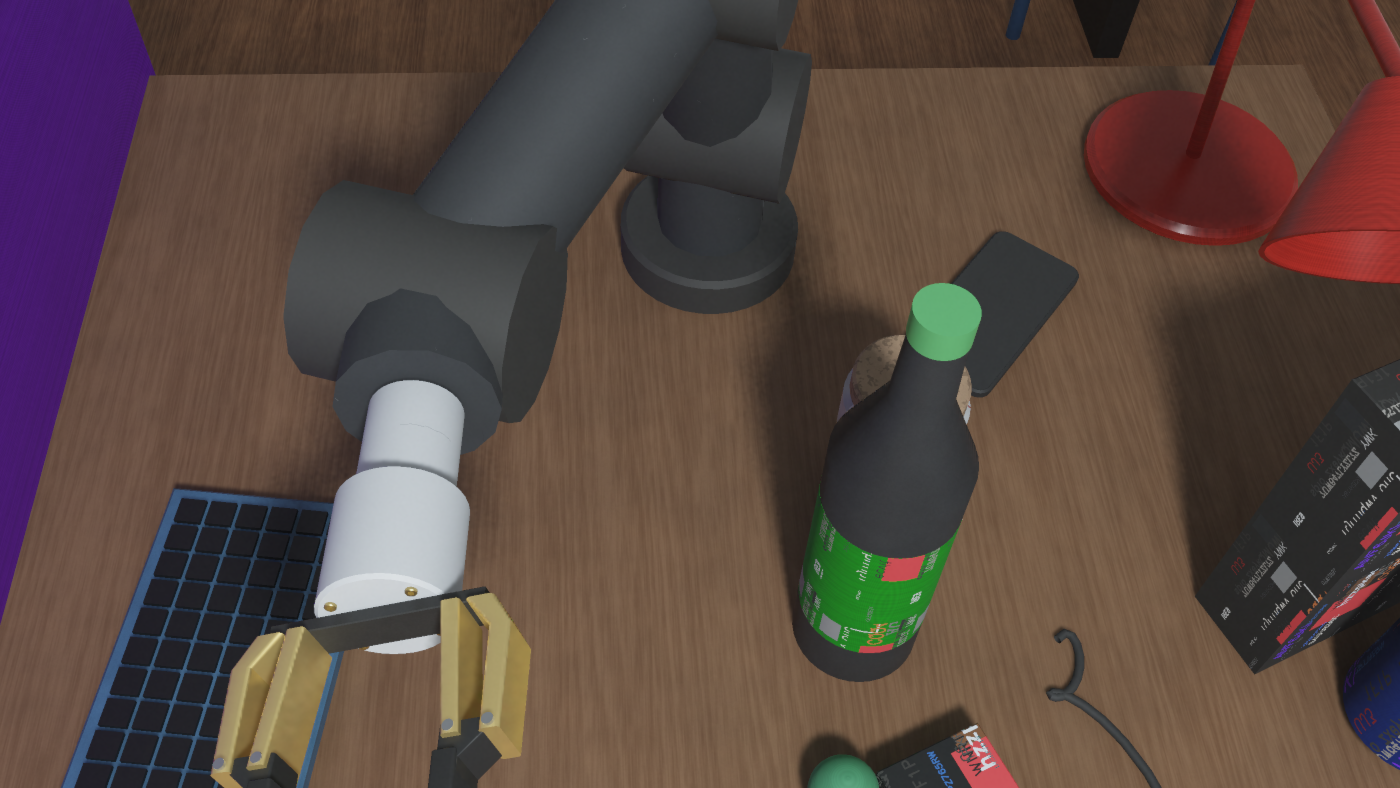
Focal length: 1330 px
[INFO] the bottle near (891, 500) depth estimate: 641 mm
[INFO] closer one (the spot at pixel (1250, 625), the phone near (1010, 303)): the spot at pixel (1250, 625)
[INFO] estimated depth of the spot at pixel (1199, 54): 2576 mm
[INFO] distance from camera to the spot at pixel (677, 27): 651 mm
[INFO] depth reading for the spot at pixel (1185, 59): 2566 mm
